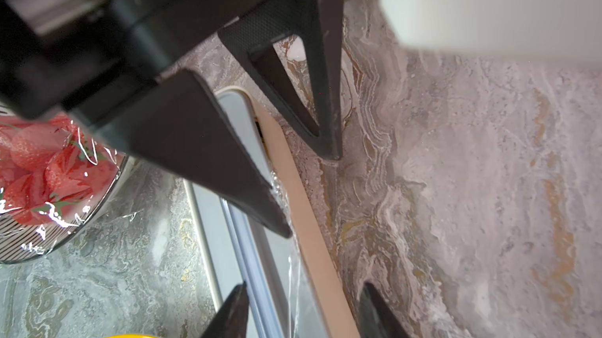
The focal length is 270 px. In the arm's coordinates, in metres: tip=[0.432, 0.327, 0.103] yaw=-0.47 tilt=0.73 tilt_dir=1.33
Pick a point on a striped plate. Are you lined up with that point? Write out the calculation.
Striped plate: at (4, 242)
Where the gripper would land if lowered straight down: (313, 282)
Offset right in the picture ≈ -0.234 m
Offset up in the picture ≈ 0.009 m
Picture right, in the arm's axes = (cos(yaw), sin(yaw)) = (cos(-0.47), sin(-0.47)) = (0.892, -0.453)
Picture up, in the arm's axes = (-sin(yaw), cos(yaw)) = (0.453, 0.892)
Move = offset right × picture right + offset up × picture up = -0.234 × (0.892, -0.453) + 0.009 × (0.453, 0.892) = (-0.205, 0.114) m
Target = tip + move = (0.432, 0.327) + (-0.205, 0.114) = (0.227, 0.441) m
Length of the move = √((-0.205)² + 0.114²) = 0.235 m
Lined up (within 0.02 m)? 0.235 ≥ 0.02, so no
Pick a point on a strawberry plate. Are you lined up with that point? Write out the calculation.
Strawberry plate: at (30, 178)
Where the gripper would land if lowered straight down: (313, 282)
Offset right in the picture ≈ -0.215 m
Offset up in the picture ≈ 0.052 m
Picture right, in the arm's axes = (cos(yaw), sin(yaw)) = (cos(-0.47), sin(-0.47)) = (0.892, -0.453)
Picture up, in the arm's axes = (-sin(yaw), cos(yaw)) = (0.453, 0.892)
Move = offset right × picture right + offset up × picture up = -0.215 × (0.892, -0.453) + 0.052 × (0.453, 0.892) = (-0.168, 0.144) m
Target = tip + move = (0.432, 0.327) + (-0.168, 0.144) = (0.264, 0.471) m
Length of the move = √((-0.168)² + 0.144²) = 0.221 m
Lined up (within 0.02 m)? 0.221 ≥ 0.02, so no
